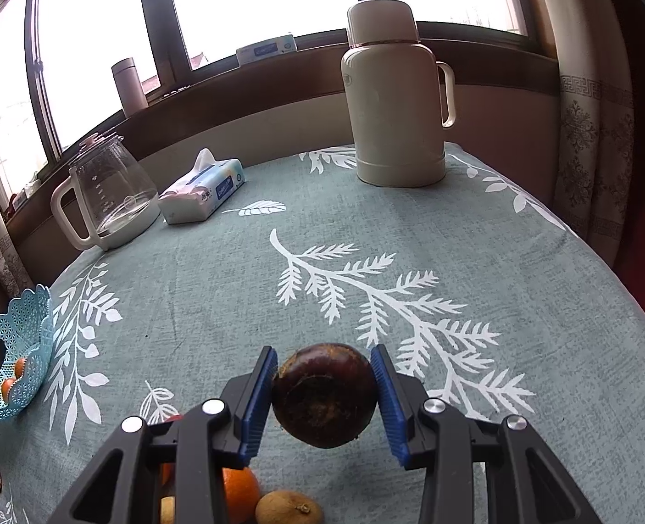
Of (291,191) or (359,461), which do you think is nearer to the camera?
(359,461)

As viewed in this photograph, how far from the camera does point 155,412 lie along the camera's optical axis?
0.489 ft

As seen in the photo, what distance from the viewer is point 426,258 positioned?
21.7 cm

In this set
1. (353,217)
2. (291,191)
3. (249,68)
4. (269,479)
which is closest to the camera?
(269,479)

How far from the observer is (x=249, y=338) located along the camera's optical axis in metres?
0.189

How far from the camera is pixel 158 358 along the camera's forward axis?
188 mm

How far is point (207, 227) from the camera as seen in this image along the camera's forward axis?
1.137 ft

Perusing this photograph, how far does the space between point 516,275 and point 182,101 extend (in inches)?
26.67

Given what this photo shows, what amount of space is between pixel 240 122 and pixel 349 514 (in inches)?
25.67

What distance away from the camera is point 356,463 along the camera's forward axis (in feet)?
0.357

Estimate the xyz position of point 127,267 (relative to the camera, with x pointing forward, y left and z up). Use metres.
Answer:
(0.318, 0.266, -0.003)

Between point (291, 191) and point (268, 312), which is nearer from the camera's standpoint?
point (268, 312)

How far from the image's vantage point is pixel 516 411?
10.6 cm

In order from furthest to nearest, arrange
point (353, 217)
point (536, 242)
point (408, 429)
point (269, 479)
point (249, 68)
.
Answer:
point (249, 68), point (353, 217), point (536, 242), point (269, 479), point (408, 429)

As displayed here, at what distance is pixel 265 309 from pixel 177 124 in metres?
0.563

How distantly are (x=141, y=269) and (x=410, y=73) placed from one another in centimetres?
39.4

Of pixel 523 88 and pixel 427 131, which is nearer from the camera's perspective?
pixel 427 131

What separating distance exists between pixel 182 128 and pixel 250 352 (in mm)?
586

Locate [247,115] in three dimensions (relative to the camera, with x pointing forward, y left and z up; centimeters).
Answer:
(54.3, 16.2, 32.2)

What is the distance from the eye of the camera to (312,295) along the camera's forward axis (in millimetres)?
209

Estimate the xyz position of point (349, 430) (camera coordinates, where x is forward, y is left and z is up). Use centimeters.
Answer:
(9.1, -1.0, -6.2)

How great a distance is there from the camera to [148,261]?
0.313 meters

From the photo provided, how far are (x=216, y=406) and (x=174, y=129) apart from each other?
666 mm
